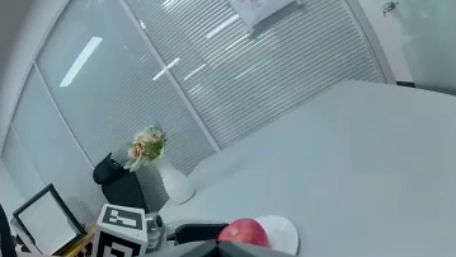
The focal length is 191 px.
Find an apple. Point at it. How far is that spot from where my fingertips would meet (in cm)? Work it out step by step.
Where the fingertips would meet: pixel (211, 239), depth ≈ 10.7 cm
Apple: pixel (245, 232), depth ≈ 25.7 cm
Forward = object depth - fingertip depth = 25.7 - 10.7 = 15.0 cm
Right of the fingertips ≈ 3.9 cm
Down from the fingertips ≈ 6.3 cm
Straight-line distance = √(forward² + right² + down²) = √(15.0² + 3.9² + 6.3²) = 16.7 cm
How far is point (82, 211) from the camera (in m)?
1.80
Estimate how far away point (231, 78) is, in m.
1.06
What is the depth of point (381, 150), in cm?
30.6
